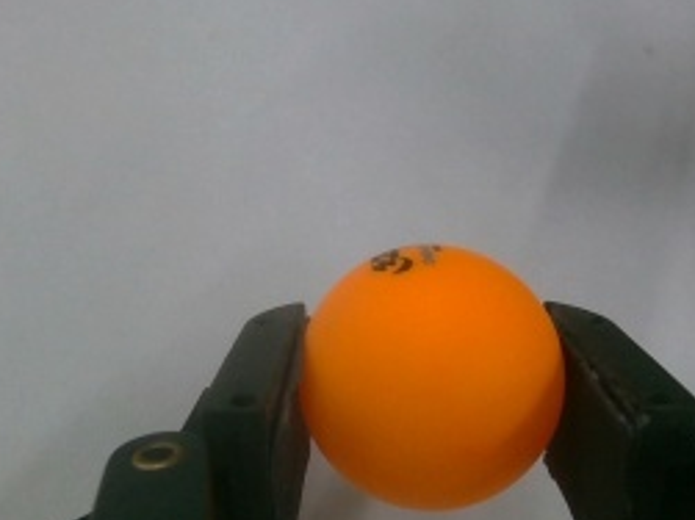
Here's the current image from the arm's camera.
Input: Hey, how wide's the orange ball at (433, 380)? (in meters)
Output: Probably around 0.033m.
